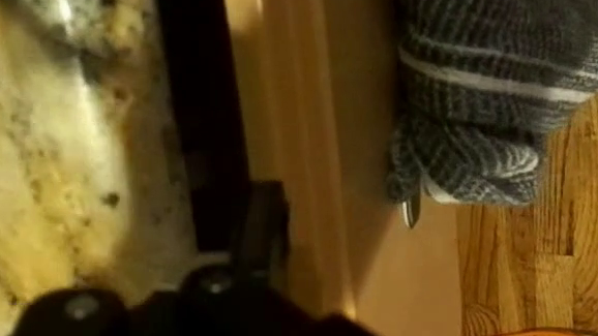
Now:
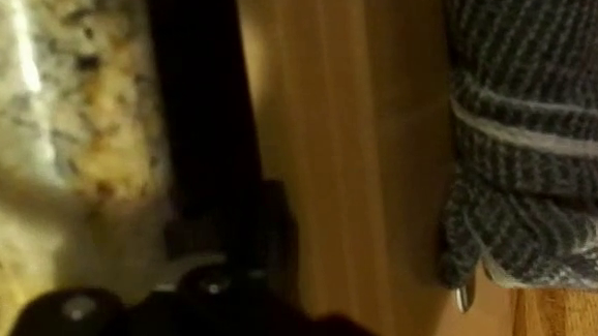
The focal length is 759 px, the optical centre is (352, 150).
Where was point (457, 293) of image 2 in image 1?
[403, 207]
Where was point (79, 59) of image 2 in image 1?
out of view
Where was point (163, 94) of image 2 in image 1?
[162, 28]
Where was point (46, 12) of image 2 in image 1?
out of view
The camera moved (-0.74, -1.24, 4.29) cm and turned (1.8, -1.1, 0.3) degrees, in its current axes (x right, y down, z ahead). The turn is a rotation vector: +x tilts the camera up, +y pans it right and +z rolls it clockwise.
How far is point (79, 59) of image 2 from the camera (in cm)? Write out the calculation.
In image 1: out of view, so can't triangulate
Estimated depth ≈ 11.4 cm
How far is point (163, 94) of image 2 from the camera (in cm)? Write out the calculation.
In image 1: (162, 28)
Lens distortion: small
Corrected for the turn = (162, 28) rotated by (-1.8, 1.1, -0.3) degrees = (178, 54)
Shift in y = 54 − 94 = -40 px
Pixels from centre = 54 − 150 = -96 px
Depth = (focal length × move down − pixels from centre × move ahead) / shift = (759 × (-1.24) − (-96) × 4.29) / (-40) = (-941.16 − (-411.84)) / (-40) = -529.32 / (-40) = 13.2 cm
